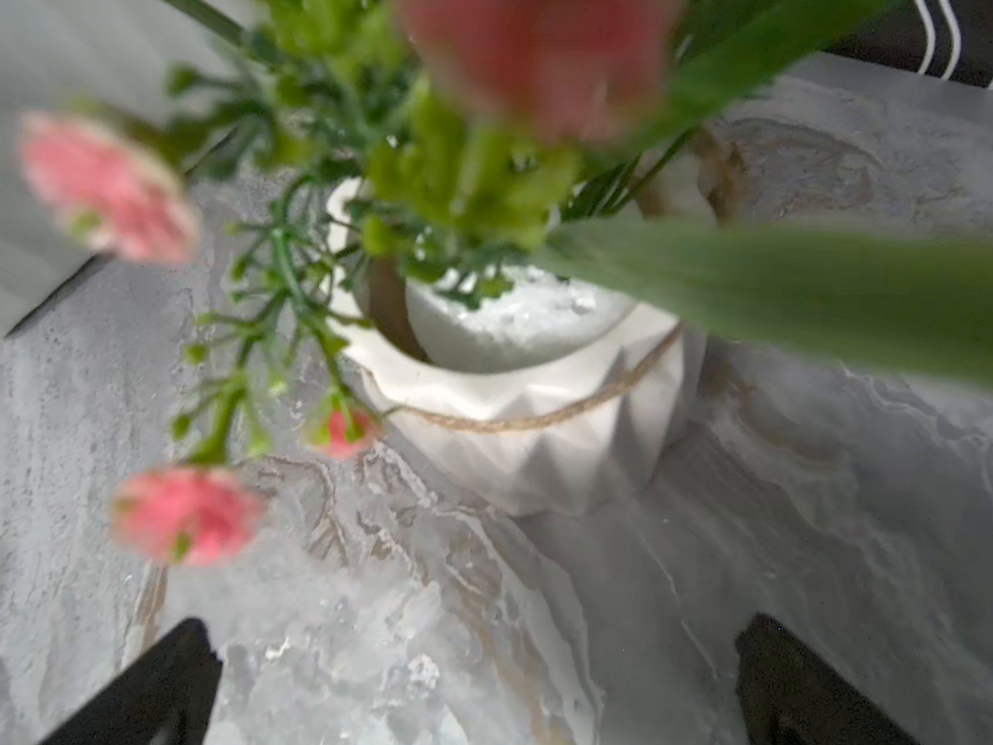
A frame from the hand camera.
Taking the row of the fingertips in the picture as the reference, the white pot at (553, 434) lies above it.
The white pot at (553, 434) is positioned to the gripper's right.
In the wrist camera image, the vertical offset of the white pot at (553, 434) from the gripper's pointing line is 2.9 centimetres up.
